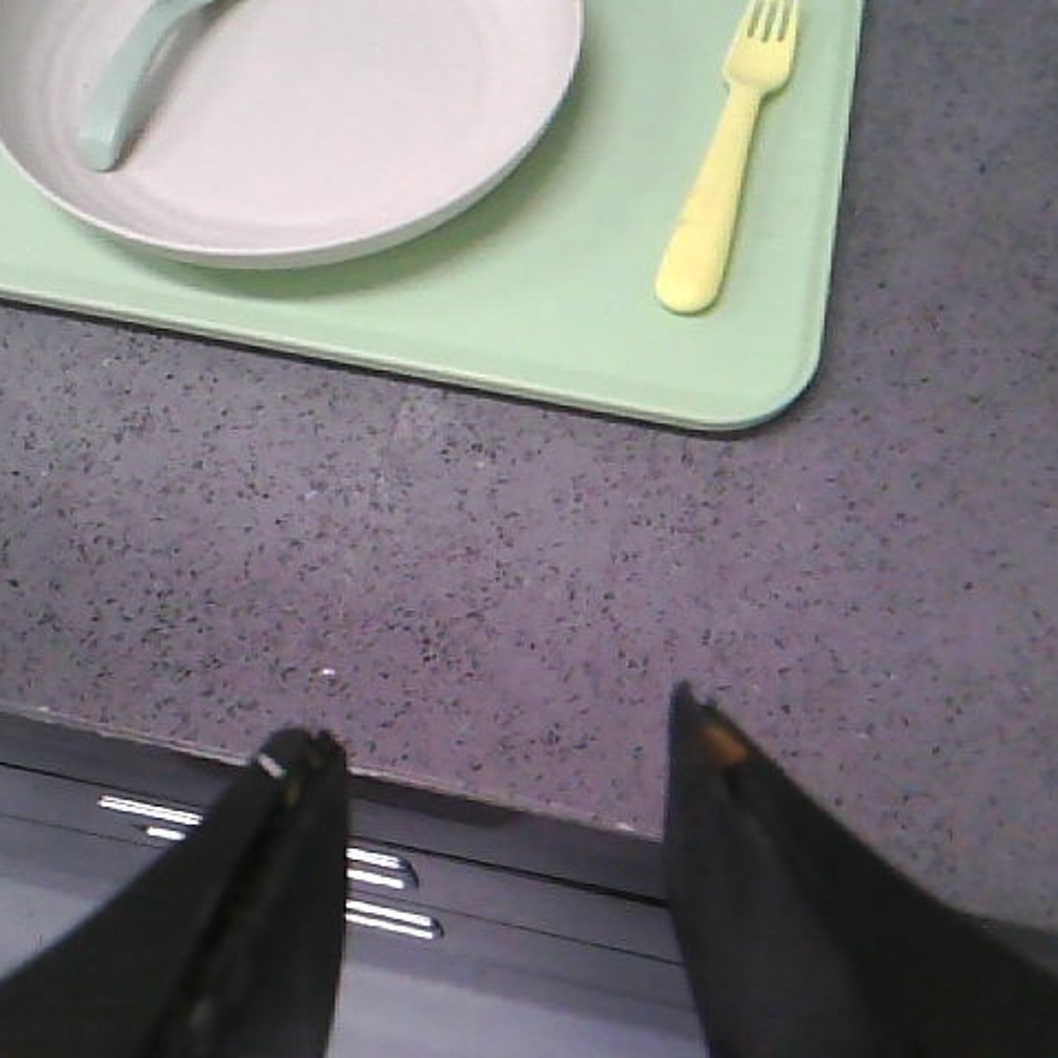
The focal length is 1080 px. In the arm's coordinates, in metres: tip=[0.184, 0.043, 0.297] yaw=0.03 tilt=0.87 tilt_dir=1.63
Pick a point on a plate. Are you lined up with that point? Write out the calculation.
Plate: pixel (309, 128)
Where the gripper would land if it went straight down: (540, 988)
Gap right in the image ≈ -0.074 m
Gap up in the image ≈ 0.300 m
Image right, in the arm's axes = (cos(yaw), sin(yaw)) = (cos(0.03), sin(0.03)) = (1.000, 0.030)
Image up, in the arm's axes = (-sin(yaw), cos(yaw)) = (-0.030, 1.000)
Move = gap right · image right + gap up · image up = -0.074 · (1.000, 0.030) + 0.300 · (-0.030, 1.000) = (-0.083, 0.298) m
Goal = tip + move = (0.184, 0.043) + (-0.083, 0.298) = (0.101, 0.341) m
Length of the move = √((-0.083)² + 0.298²) = 0.309 m
Lined up (within 0.02 m)? 0.309 ≥ 0.02, so no
